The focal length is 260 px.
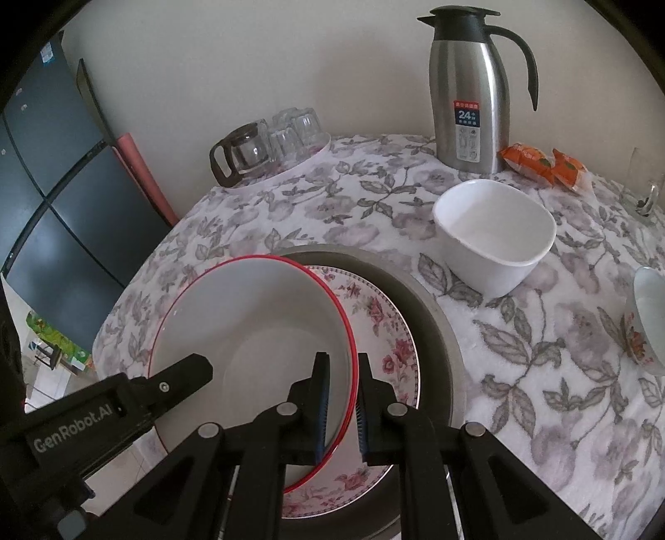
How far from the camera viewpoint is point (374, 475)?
0.11 m

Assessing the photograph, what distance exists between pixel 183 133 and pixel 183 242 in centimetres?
67.4

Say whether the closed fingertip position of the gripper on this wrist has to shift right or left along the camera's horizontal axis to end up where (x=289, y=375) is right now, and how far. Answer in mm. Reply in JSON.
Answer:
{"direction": "left", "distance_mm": 31}

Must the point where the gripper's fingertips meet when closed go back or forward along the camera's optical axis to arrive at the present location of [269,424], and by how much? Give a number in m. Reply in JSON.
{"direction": "back", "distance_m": 0.060}

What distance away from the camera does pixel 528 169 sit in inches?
10.64

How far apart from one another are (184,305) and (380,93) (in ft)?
1.82

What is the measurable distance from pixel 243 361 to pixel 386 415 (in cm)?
11.7

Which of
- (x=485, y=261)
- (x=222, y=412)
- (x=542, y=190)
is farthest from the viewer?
(x=542, y=190)

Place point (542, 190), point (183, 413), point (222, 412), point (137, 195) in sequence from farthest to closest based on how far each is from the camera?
point (137, 195), point (542, 190), point (222, 412), point (183, 413)

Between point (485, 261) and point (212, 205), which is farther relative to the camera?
point (212, 205)

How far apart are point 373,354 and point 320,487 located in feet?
0.32

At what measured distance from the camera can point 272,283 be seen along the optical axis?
0.445 ft

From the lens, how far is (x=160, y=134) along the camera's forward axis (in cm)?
75.9

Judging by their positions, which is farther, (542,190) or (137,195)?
(137,195)

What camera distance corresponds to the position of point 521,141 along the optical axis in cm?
34.9

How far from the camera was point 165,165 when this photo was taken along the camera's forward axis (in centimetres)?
92.9

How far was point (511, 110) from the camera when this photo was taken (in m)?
0.31

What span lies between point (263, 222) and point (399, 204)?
8.05 inches

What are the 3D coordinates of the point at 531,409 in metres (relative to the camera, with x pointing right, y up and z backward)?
(0.151, -0.091, -0.140)

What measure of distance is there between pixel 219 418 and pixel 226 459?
0.09 metres

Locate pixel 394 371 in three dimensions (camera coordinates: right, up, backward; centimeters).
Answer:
(3.5, -4.9, -15.1)

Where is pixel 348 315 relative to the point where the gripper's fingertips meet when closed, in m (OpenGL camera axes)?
(0.007, 0.020, -0.062)

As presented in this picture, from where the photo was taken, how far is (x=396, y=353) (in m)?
0.15

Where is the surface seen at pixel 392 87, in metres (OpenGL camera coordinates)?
(0.115, 0.431, -0.397)

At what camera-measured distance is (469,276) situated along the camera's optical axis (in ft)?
0.67

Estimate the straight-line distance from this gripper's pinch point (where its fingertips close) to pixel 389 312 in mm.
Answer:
50

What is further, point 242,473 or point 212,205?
point 212,205
